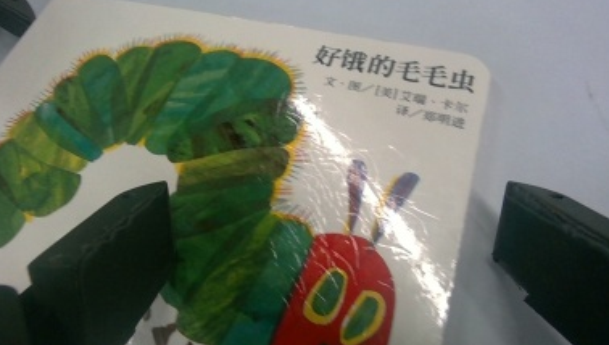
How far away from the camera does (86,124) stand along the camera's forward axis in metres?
0.121

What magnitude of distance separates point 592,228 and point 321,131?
0.224 feet

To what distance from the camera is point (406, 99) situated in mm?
108

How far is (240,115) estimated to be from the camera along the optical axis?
0.114m

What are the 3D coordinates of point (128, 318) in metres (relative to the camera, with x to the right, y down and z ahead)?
(-0.035, 0.029, 0.069)

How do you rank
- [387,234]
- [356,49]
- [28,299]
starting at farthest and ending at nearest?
[356,49] > [387,234] > [28,299]

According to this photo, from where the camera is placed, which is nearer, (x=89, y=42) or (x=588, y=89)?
(x=588, y=89)

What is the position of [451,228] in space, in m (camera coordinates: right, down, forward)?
(0.039, 0.015, 0.092)

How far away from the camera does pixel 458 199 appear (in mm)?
95

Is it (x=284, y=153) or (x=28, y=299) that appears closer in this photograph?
(x=28, y=299)

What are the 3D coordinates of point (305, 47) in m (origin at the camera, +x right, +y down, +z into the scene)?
(0.000, -0.043, 0.121)

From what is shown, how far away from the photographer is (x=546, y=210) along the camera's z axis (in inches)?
2.70

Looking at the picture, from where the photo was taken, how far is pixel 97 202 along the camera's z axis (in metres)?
0.109

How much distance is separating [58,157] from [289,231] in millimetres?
84

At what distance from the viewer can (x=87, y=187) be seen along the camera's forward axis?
11.1 cm

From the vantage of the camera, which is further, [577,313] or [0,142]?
[0,142]

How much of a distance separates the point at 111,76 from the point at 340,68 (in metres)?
0.084

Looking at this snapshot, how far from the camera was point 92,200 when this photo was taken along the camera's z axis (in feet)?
0.358

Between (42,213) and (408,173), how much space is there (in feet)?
0.373

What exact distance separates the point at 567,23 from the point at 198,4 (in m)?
0.148

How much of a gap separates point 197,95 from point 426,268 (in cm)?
8.9

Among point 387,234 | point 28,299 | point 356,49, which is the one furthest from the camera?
point 356,49

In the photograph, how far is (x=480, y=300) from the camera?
0.304 ft
